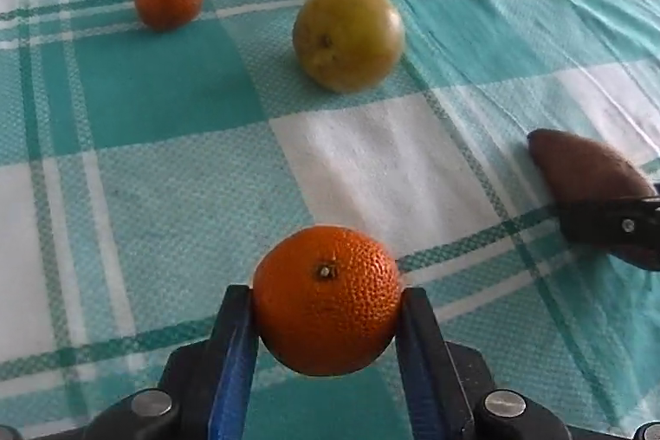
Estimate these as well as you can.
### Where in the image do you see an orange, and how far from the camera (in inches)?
(327, 313), 4.2 in

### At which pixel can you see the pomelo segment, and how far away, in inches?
Can't see any pomelo segment

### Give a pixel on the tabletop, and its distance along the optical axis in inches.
(503, 8), 12.8 in

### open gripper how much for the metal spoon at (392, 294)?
Not in view

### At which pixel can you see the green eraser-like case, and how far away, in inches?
Green eraser-like case not visible

